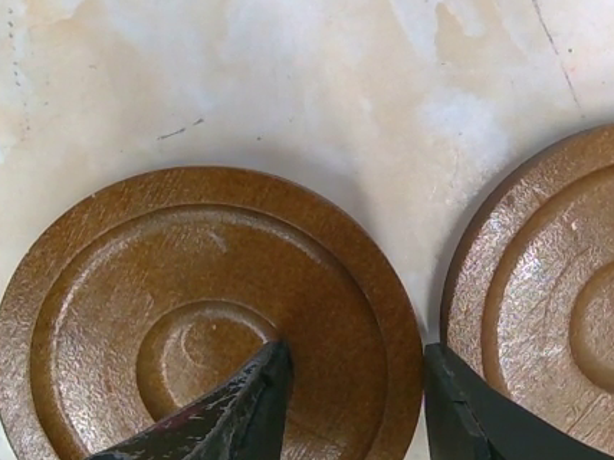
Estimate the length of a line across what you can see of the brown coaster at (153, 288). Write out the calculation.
Actual size ≈ 10.8 cm
Opposite edges: (15, 274), (416, 419)
Size in the image = √((416 - 15)² + (419 - 274)²) = 426 px
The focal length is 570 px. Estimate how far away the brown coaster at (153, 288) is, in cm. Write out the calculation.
Distance from the camera = focal length · actual size / size in the image = 570 · 10.8 / 426 = 14.5 cm
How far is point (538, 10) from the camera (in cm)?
14.2
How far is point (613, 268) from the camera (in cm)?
15.0
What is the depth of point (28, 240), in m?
0.145
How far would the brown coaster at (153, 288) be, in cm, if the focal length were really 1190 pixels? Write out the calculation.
Distance from the camera = focal length · actual size / size in the image = 1190 · 10.8 / 426 = 30.2 cm
